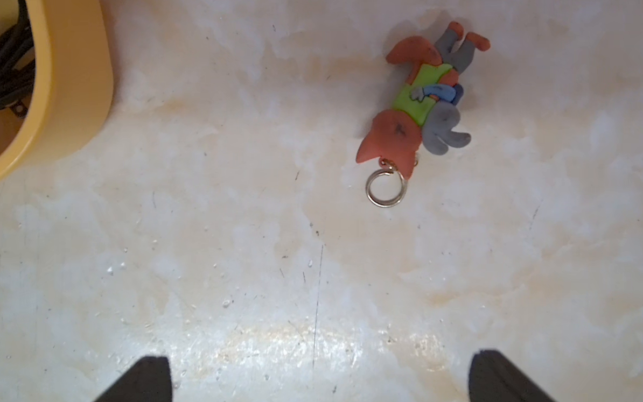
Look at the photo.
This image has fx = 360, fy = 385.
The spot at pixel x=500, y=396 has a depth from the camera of 3.4 in.
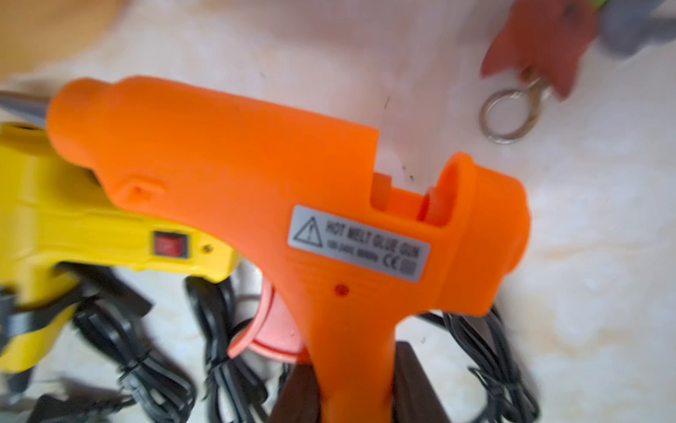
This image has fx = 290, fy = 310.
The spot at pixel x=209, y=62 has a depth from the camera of 4.7 in.
